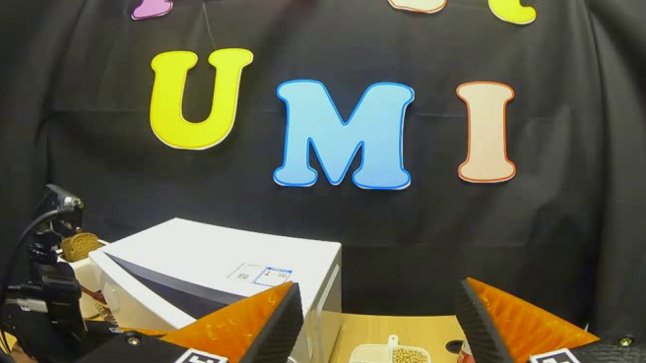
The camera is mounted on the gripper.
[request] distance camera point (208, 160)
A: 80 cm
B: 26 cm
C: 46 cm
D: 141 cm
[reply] A
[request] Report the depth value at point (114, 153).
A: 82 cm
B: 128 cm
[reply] A
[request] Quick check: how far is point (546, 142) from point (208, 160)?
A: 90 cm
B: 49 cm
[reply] A
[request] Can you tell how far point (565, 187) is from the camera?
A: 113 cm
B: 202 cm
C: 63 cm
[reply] C
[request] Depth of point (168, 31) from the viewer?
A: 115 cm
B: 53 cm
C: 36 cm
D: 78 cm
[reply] D
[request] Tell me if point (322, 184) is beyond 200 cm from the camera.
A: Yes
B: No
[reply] B
